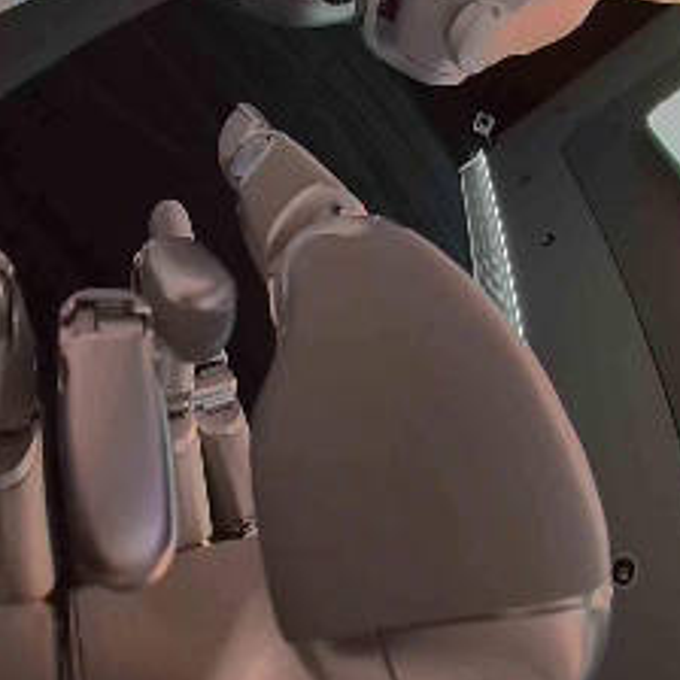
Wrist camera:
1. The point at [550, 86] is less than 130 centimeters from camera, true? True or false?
false
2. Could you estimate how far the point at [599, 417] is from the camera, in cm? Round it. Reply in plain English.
From the lens, the point at [599, 417] is about 147 centimeters away.
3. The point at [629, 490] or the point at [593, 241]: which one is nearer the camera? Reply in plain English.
Out of the point at [629, 490] and the point at [593, 241], closest to the camera is the point at [629, 490].
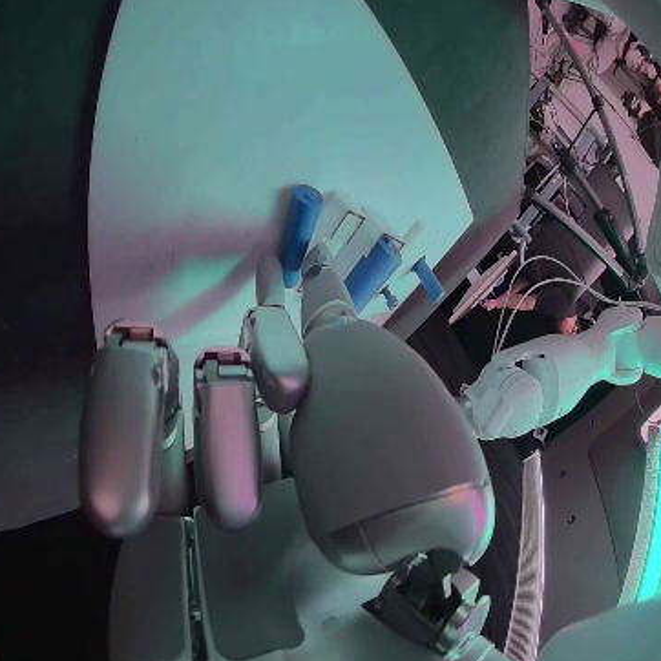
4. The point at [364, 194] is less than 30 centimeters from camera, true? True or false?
true
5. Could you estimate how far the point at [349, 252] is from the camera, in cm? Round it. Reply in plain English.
From the lens, the point at [349, 252] is about 15 centimeters away.
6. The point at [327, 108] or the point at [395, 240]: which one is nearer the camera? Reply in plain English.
Out of the point at [327, 108] and the point at [395, 240], closest to the camera is the point at [327, 108].
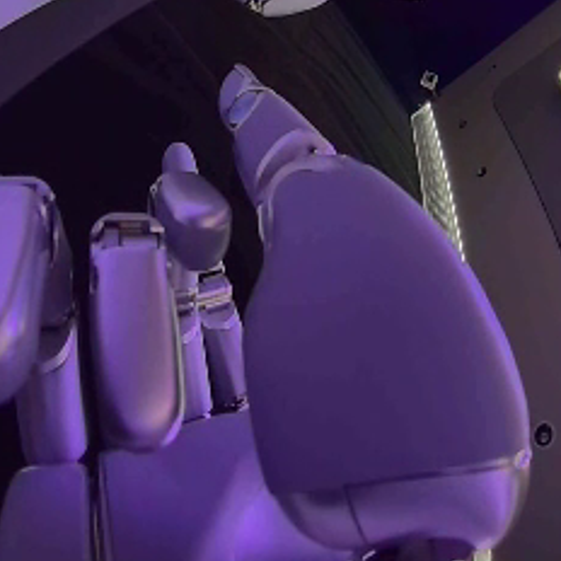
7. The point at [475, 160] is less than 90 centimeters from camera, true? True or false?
false
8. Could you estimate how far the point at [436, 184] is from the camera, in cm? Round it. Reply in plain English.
From the lens, the point at [436, 184] is about 224 centimeters away.
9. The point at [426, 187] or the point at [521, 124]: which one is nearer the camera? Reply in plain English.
Out of the point at [426, 187] and the point at [521, 124], closest to the camera is the point at [521, 124].
